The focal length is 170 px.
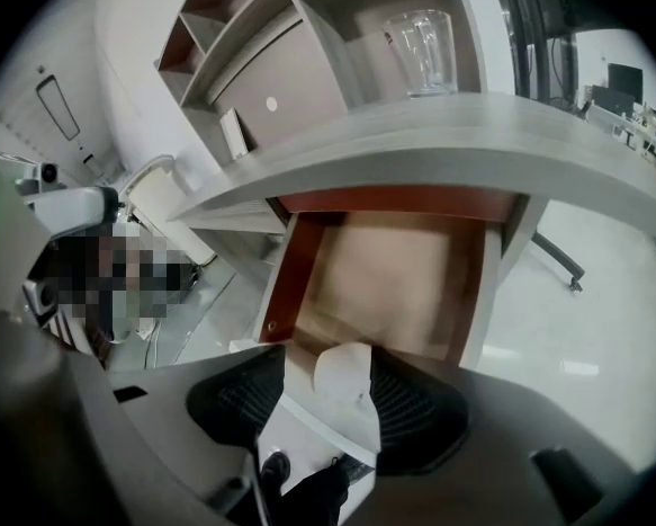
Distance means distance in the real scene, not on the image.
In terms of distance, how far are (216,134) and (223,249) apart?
525 mm

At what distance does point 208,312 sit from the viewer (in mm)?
782

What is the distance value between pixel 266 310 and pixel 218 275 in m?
1.014

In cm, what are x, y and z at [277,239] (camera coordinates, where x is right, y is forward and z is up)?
(-27.6, 90.2, 12.9)

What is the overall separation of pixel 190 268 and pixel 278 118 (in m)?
1.160

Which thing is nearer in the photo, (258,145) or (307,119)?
(307,119)

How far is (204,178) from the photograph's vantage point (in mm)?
1056

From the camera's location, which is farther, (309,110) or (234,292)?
(234,292)

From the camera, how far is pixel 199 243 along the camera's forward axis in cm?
103.8

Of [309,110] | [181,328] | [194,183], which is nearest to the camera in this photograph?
[309,110]

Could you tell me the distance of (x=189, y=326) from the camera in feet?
2.512

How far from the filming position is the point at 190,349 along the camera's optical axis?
25.83 inches

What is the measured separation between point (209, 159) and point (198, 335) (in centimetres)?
101.9

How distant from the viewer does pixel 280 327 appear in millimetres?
192

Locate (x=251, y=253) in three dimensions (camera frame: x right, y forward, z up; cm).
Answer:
(-38.9, 82.3, 4.6)

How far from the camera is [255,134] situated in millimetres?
568

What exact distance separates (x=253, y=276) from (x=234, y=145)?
24.98 inches

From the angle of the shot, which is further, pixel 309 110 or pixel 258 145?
pixel 258 145

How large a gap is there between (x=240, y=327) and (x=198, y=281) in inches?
24.18

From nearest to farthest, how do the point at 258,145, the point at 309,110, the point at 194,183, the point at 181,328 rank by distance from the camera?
the point at 309,110 → the point at 258,145 → the point at 181,328 → the point at 194,183

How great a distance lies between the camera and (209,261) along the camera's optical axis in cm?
112.9

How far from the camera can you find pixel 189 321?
0.790 m

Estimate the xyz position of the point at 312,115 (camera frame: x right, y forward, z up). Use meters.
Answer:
(-0.051, 0.428, 0.456)
